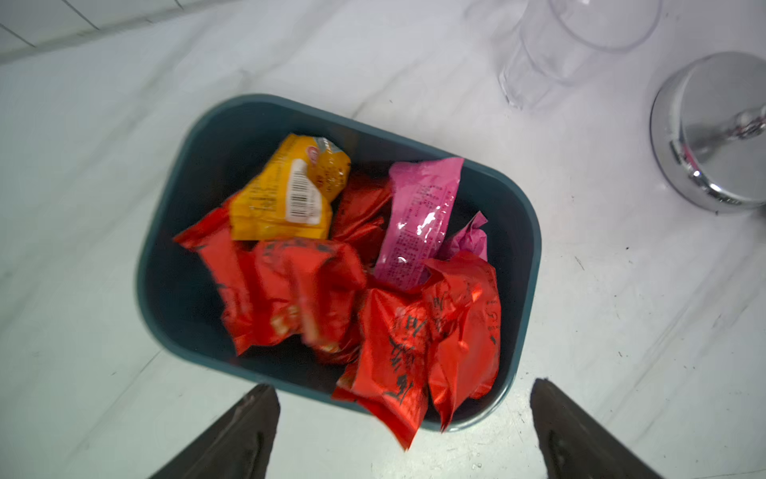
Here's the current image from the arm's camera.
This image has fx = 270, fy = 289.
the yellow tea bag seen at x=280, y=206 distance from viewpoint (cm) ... 15.7
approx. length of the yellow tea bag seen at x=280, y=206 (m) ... 0.067
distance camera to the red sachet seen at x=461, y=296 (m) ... 0.147
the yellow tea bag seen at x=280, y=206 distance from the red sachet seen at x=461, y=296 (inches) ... 4.5
